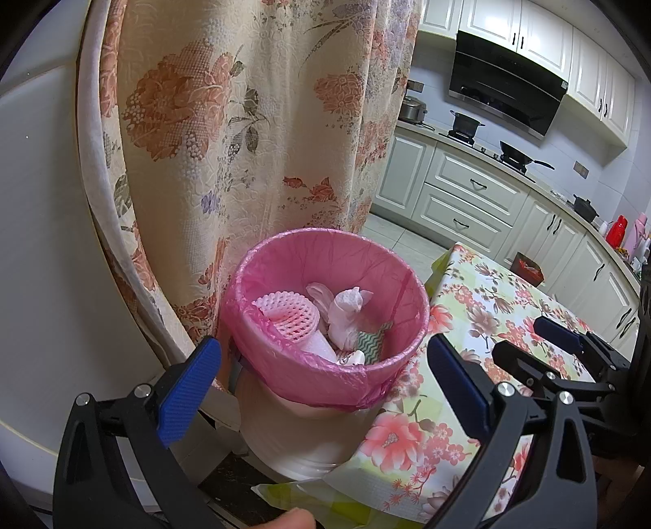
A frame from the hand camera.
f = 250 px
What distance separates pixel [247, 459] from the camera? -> 22.7 inches
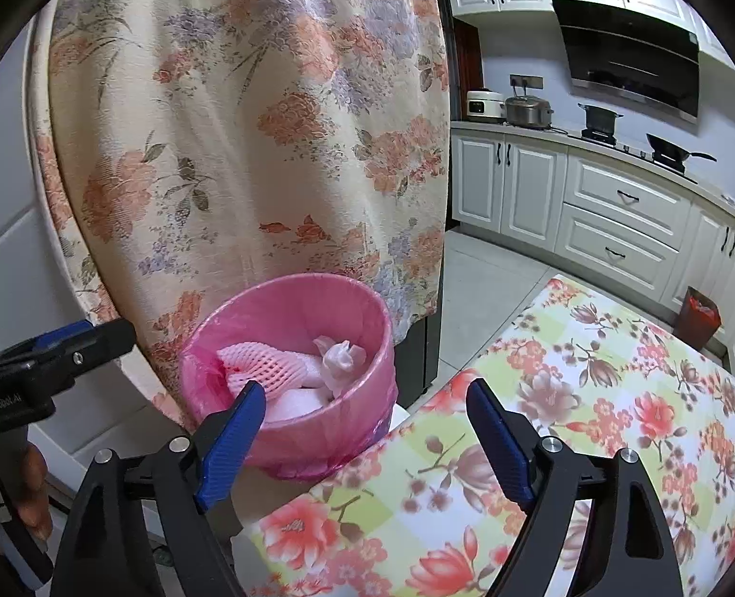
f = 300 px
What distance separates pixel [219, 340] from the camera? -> 13.8 inches
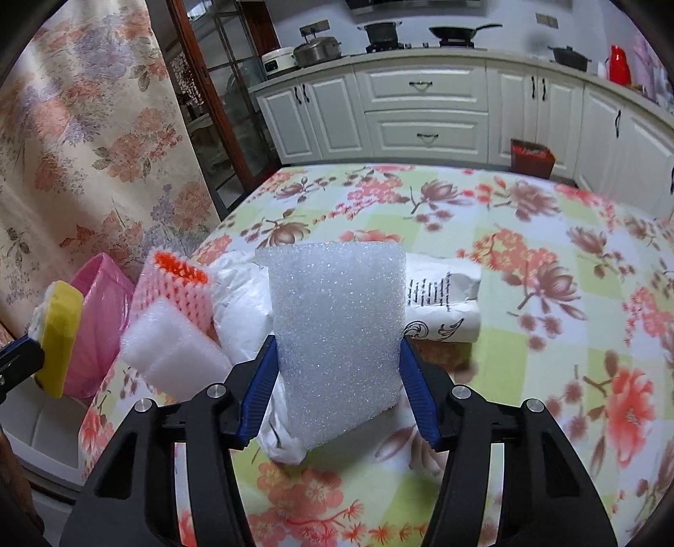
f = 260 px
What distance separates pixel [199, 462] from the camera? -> 1.8 inches
